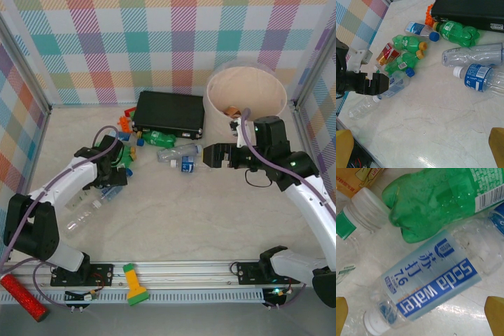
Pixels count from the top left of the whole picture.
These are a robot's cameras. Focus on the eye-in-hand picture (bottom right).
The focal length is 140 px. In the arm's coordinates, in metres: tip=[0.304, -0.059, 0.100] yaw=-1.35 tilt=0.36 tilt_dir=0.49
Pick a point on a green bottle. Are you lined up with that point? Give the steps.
Green bottle: pixel (444, 199)
Spot straight below the gripper: (418, 290)
Error right in the picture ≈ 0.021 m
Error up in the picture ≈ 0.075 m
Picture right, in the arm's axes = (cos(yaw), sin(yaw)) = (cos(-1.35), sin(-1.35)) = (0.219, -0.976)
Picture up, in the arm's axes = (-sin(yaw), cos(yaw)) = (0.976, 0.219)
Move = error right × picture right + error up × picture up = 0.021 × (0.219, -0.976) + 0.075 × (0.976, 0.219) = (0.078, -0.004) m
New position = tip + move = (0.304, -0.059) + (0.078, -0.004) = (0.382, -0.063) m
Length of the move = √(0.078² + (-0.004)²) = 0.078 m
Lined up (within 0.02 m)? 0.078 ≥ 0.02, so no
